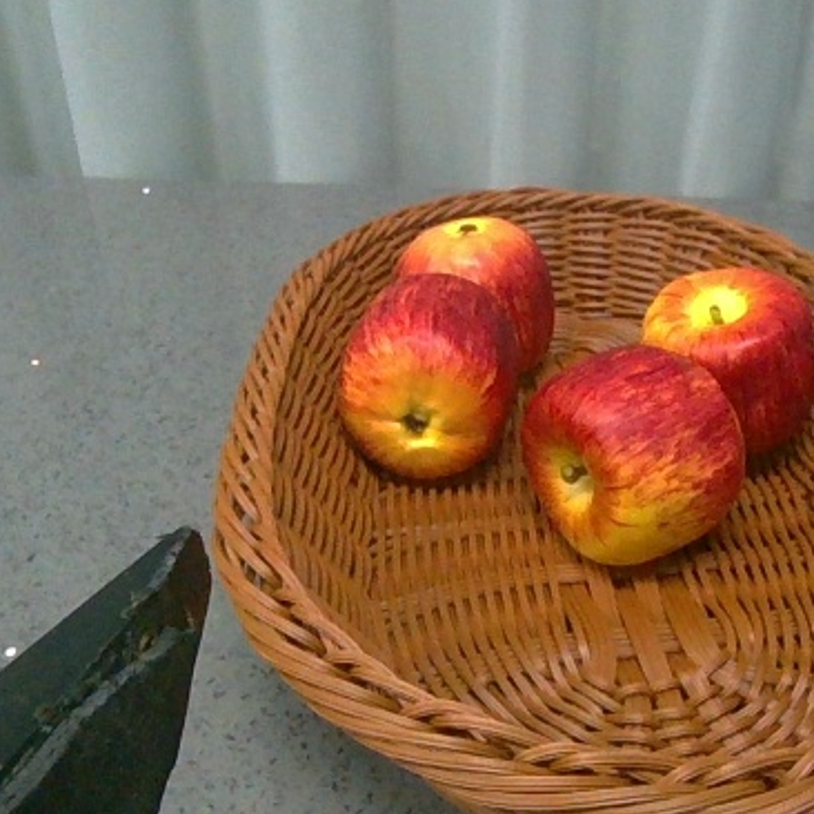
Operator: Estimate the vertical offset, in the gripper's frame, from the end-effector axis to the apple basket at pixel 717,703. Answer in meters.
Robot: The up/down offset of the apple basket at pixel 717,703 from the tool axis, in gripper coordinates, is 0.138 m down.
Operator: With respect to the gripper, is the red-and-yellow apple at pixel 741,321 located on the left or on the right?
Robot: My answer: right.
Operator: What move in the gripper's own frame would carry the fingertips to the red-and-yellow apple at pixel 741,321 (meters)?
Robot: The gripper should go 0.082 m to the right, 0.077 m down and 0.200 m forward.
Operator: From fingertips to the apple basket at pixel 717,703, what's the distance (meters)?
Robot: 0.172 m from the fingertips.
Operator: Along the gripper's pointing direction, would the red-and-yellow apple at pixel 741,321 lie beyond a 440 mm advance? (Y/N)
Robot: N
